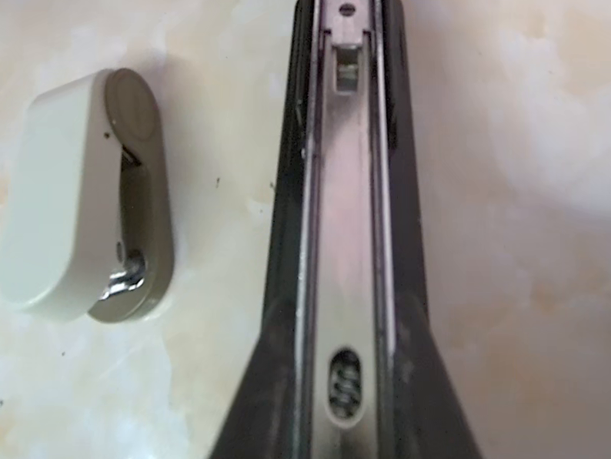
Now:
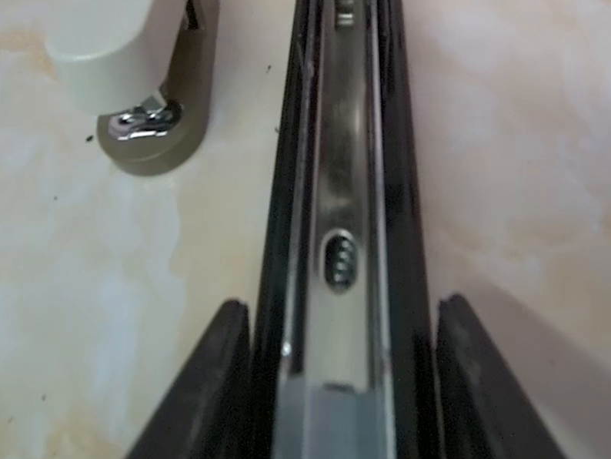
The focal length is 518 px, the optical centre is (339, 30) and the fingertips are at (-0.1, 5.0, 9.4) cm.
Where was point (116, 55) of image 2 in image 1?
[55, 290]
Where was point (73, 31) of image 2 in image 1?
[14, 275]
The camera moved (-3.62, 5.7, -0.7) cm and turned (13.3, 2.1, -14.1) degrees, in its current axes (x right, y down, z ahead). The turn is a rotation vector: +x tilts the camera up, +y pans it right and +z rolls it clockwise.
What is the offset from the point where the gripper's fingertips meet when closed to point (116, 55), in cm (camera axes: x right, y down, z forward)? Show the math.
In image 1: (55, 290)
Lens distortion: small
Without the rotation = (55, 290) rotated by (-13.3, -2.1, 14.1) degrees = (-96, 372)
Parallax in y = 372 − 55 = 317 px
Pixels from centre = 372 − 30 = 342 px
Depth = (focal length × move down − pixels from centre × move ahead) ÷ parallax = (518 × 5.7 − 342 × (-0.7)) ÷ 317 = (2952.6 − (-239.4)) ÷ 317 = 3192 ÷ 317 = 10.1 cm
Right of the camera = (x − centre x) × depth ÷ focal length = (116 − 339) × 10.1 ÷ 518 = -4.3 cm
Down from the camera = (y − centre y) × depth ÷ focal length = (55 − 30) × 10.1 ÷ 518 = 0.5 cm
From the fingertips = (right, down, depth) − fingertips = (-4.3, 0.5, 10.1) − (-0.1, 5.0, 9.4) = (-4.2, -4.5, 0.7) cm
Would closing now pinch that exact spot? no
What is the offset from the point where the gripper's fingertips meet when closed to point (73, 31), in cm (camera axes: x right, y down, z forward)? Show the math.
In image 1: (14, 275)
Lens distortion: small
Without the rotation = (14, 275) rotated by (-13.3, -2.1, 14.1) degrees = (-135, 341)
Parallax in y = 341 − 31 = 310 px
Pixels from centre = 341 − 30 = 311 px
Depth = (focal length × move down − pixels from centre × move ahead) ÷ parallax = (518 × 5.7 − 311 × (-0.7)) ÷ 310 = (2952.6 − (-217.7)) ÷ 310 = 3170.3 ÷ 310 = 10.2 cm
Right of the camera = (x − centre x) × depth ÷ focal length = (73 − 339) × 10.2 ÷ 518 = -5.2 cm
Down from the camera = (y − centre y) × depth ÷ focal length = (31 − 30) × 10.2 ÷ 518 = 0.0 cm
From the fingertips = (right, down, depth) − fingertips = (-5.2, 0.0, 10.2) − (-0.1, 5.0, 9.4) = (-5.1, -5.0, 0.8) cm
Would closing now pinch that exact spot? no
